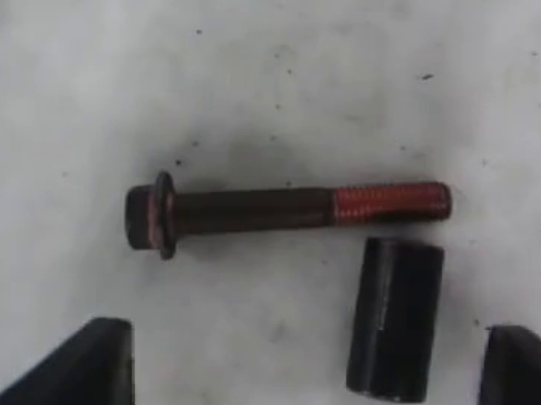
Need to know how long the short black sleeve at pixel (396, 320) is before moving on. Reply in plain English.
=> The real-world length of the short black sleeve at pixel (396, 320) comes to approximately 3.5 cm.
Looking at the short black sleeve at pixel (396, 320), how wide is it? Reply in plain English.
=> The short black sleeve at pixel (396, 320) is roughly 1.8 cm across.
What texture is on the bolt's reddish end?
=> Ridged screw threads
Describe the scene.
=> A dark flanged bolt with a reddish threaded end lies across a pale, speckled surface. A black cylinder lies below its threaded end. Dark, blurry shapes, likely gripper fingers, show at the lower left and right edges.
